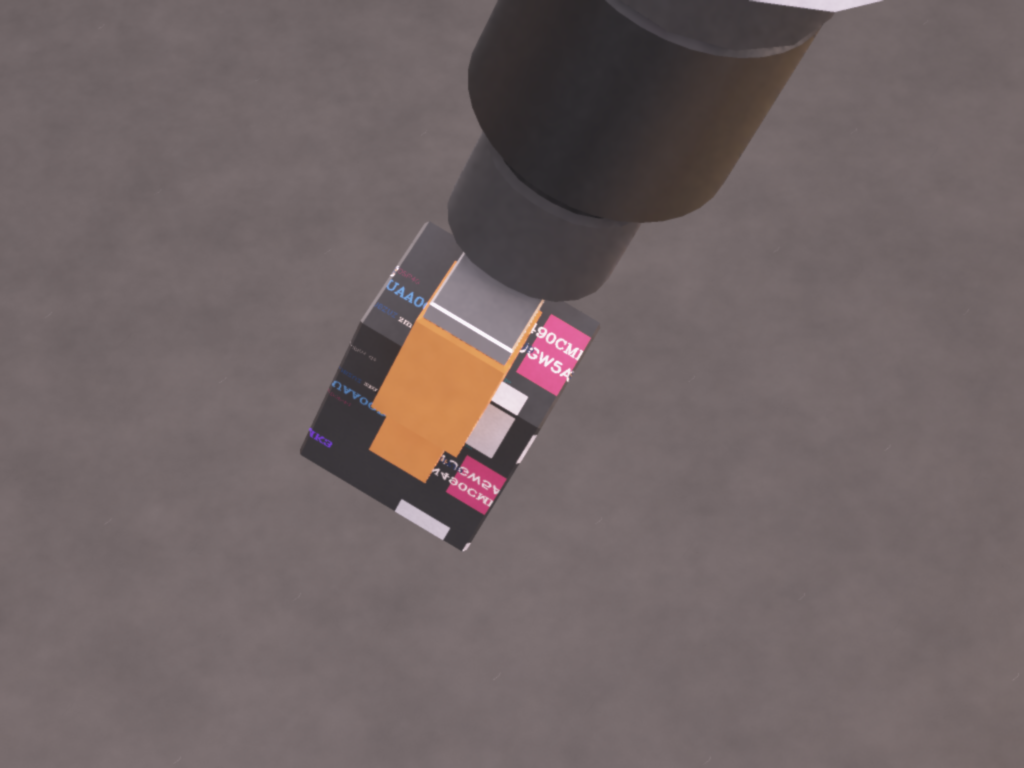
- Estimate depth: the point at 625,66.
[A] 0.4 m
[B] 0.6 m
- [B]
- For the point at 763,231 and the point at 449,395, whose distance to the camera is larger?
[A] the point at 449,395
[B] the point at 763,231
- [B]
- The point at 553,666 and the point at 37,196: which is further from the camera?
[A] the point at 553,666
[B] the point at 37,196
- [B]
- dist the point at 763,231 to the point at 37,196?
[A] 0.6 m
[B] 0.3 m
- [A]
- Please estimate how far the point at 449,395 lies from the point at 288,483.
[A] 1.4 m
[B] 2.1 m
- [A]
- Checking: how far is the point at 553,666 from the point at 625,66?
[A] 0.8 m
[B] 1.4 m
- [B]
- Taking 1 m as the threshold, is the point at 288,483 beyond it from the camera?
[A] No
[B] Yes
- [B]
- Determine whether the point at 953,661 is located at a distance greater than 1.4 m from the camera.
[A] Yes
[B] No
- [A]
